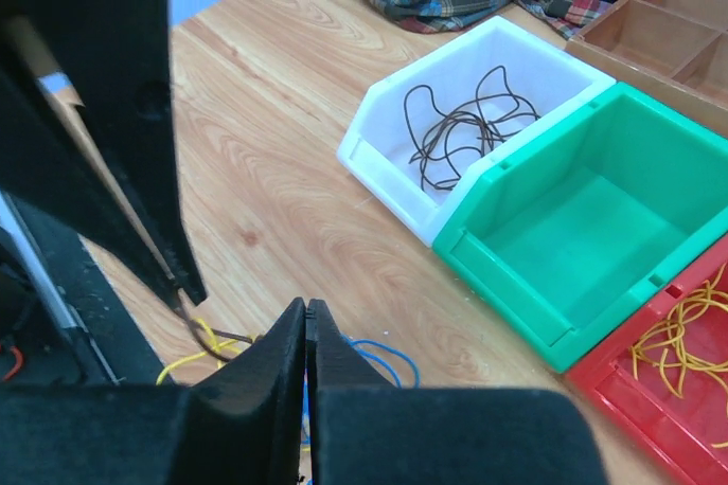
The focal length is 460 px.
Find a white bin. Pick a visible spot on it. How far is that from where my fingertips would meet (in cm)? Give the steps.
Where the fingertips would meet: at (309, 311), depth: about 14.9 cm
White bin: at (554, 79), depth: about 36.7 cm
Ahead = object depth - fingertip depth = 36.7 - 14.9 = 21.8 cm
Right of the fingertips: about 19.1 cm
Down from the fingertips: about -15.9 cm
Total distance = sqrt(ahead^2 + right^2 + down^2) = sqrt(21.8^2 + 19.1^2 + (-15.9)^2) = 33.1 cm
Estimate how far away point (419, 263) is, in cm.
36.4
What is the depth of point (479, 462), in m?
0.031
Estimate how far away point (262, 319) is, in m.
0.355
